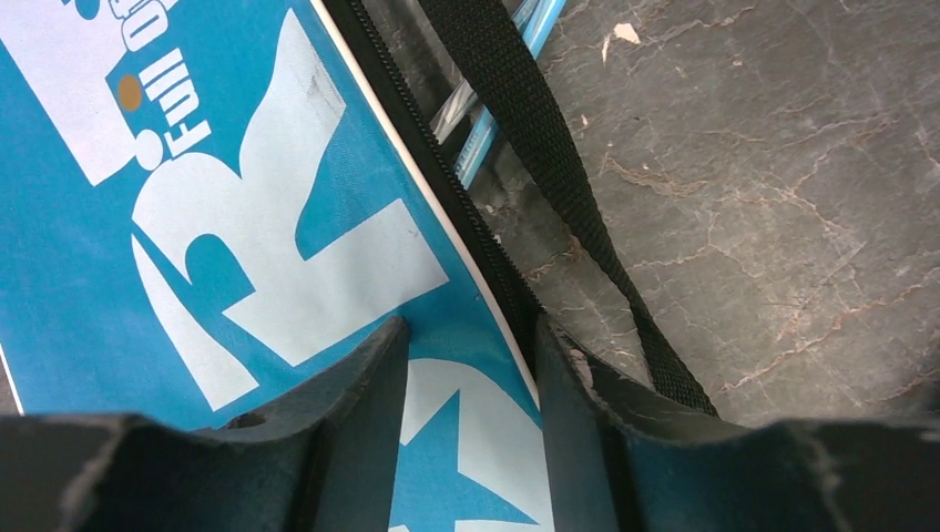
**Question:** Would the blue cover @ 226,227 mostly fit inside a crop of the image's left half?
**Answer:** yes

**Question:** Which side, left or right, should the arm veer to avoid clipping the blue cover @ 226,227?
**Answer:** right

